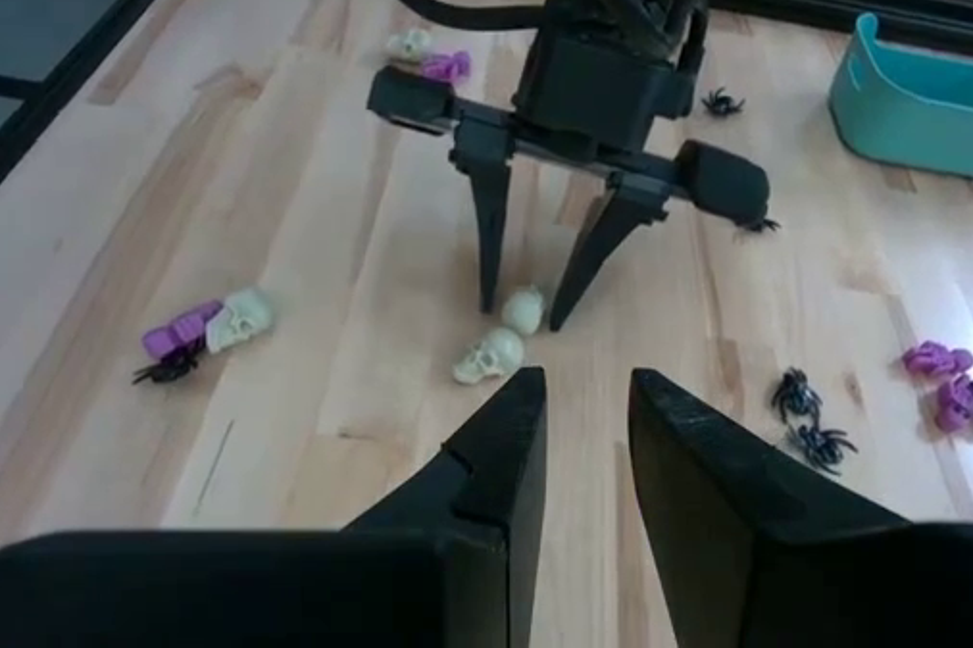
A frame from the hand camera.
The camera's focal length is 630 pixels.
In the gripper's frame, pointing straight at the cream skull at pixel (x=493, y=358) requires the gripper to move down.
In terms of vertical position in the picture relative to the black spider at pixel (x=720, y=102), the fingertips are further down.
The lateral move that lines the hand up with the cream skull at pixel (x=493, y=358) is 3.3 centimeters to the left.
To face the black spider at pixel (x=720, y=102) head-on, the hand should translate 11.5 centimeters to the right and 2.9 centimeters up.
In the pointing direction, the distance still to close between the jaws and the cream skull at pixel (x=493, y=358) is 16.1 centimeters.
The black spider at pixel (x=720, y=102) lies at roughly 44.8 centimeters from the camera.
